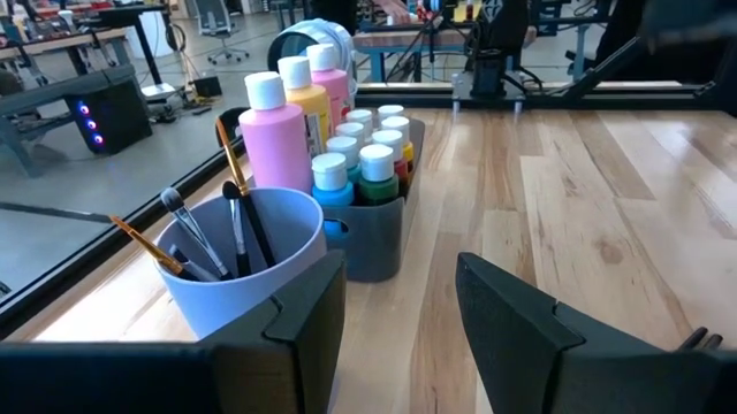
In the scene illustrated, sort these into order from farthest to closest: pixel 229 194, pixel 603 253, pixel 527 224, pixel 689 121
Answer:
1. pixel 689 121
2. pixel 527 224
3. pixel 603 253
4. pixel 229 194

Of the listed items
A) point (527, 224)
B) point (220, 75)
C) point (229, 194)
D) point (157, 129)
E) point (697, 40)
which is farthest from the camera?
point (220, 75)

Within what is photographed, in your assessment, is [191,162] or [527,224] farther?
[191,162]

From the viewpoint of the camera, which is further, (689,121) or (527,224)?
(689,121)

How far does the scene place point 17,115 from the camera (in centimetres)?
313.1

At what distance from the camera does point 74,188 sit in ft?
8.852

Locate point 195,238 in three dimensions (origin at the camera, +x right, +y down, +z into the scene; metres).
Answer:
(-0.083, 0.013, 0.176)

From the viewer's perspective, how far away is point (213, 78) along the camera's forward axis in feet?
13.857

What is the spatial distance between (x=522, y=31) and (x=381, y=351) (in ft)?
1.879

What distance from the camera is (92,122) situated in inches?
122.71

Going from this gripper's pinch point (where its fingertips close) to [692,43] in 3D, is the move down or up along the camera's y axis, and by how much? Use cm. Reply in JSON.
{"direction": "up", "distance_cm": 13.3}

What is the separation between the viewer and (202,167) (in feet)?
1.695

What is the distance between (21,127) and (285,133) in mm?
4158

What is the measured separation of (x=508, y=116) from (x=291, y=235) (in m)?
0.554

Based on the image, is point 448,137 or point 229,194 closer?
point 229,194

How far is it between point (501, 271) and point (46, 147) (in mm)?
4621

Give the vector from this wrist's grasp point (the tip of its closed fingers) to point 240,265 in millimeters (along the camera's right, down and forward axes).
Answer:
(-81, 11, 92)

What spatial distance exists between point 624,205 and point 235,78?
504.2 cm

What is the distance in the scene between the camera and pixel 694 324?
0.849ft

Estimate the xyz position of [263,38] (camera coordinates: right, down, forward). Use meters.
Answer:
(-1.580, -2.525, 5.448)

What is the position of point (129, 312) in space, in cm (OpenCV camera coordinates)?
(-20.4, 8.6, 31.2)

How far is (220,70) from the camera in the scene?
4939 millimetres

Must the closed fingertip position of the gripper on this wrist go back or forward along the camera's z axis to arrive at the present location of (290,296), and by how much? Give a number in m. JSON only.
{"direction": "back", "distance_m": 0.034}

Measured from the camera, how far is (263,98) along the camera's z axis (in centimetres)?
27.5

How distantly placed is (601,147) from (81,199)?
10.085ft

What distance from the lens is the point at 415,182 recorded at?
386mm

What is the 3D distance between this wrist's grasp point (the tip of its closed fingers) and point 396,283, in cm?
21.4
